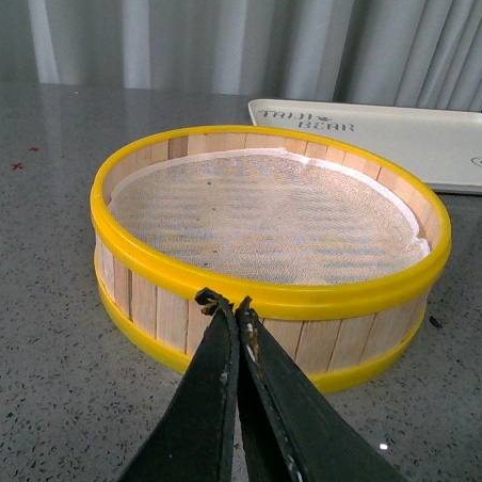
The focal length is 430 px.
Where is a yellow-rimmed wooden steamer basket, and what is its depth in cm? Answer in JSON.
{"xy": [346, 330], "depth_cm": 19.4}
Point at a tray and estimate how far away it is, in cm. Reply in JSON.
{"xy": [462, 151], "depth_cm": 54.1}
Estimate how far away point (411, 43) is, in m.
0.659
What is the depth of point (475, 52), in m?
0.664
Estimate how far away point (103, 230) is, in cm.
22.5
